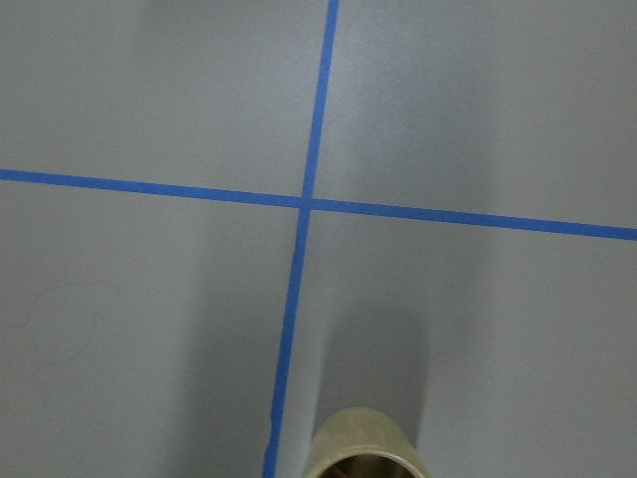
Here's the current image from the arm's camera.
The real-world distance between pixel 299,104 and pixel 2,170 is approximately 0.285 metres.
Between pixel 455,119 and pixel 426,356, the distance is 0.207 metres.
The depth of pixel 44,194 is 0.423 metres.
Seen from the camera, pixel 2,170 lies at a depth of 0.430 metres.
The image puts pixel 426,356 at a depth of 0.372 metres.
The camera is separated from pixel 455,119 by 0.411 metres.
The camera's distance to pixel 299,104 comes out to 0.424 metres.
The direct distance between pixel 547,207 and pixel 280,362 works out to 0.260 metres.
